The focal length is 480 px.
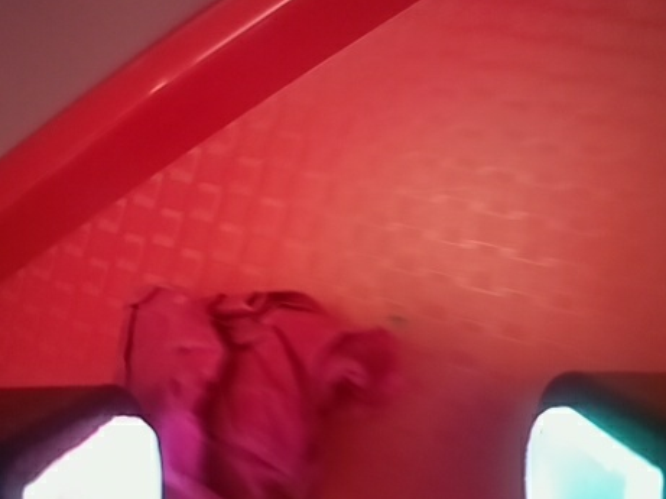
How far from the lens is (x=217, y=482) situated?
9.4 centimetres

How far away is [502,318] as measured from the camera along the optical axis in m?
0.103

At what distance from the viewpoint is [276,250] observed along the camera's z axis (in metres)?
0.112

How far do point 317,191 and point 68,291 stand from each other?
0.231 ft

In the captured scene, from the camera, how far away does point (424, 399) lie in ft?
0.342

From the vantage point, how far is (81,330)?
0.120 m

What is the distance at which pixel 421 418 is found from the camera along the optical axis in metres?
0.104

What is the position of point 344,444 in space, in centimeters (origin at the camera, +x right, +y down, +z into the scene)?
(0.3, 4.4, 10.6)

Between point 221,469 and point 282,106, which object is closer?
point 221,469

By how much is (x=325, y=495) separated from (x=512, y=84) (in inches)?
3.99

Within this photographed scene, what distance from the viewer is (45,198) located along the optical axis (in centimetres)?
11.5

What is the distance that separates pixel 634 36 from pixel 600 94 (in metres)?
0.016

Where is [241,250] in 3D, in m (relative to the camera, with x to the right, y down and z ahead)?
(-0.022, 0.000, 0.114)

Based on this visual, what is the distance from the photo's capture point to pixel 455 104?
108mm

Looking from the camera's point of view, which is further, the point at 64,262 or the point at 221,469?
the point at 64,262

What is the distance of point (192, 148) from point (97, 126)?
23 mm

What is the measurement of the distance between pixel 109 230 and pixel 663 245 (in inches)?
5.09

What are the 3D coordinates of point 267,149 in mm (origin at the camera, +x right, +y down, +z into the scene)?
(-16, -24, 114)

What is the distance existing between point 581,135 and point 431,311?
5.0 cm

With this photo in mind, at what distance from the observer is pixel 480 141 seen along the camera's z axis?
10.6cm
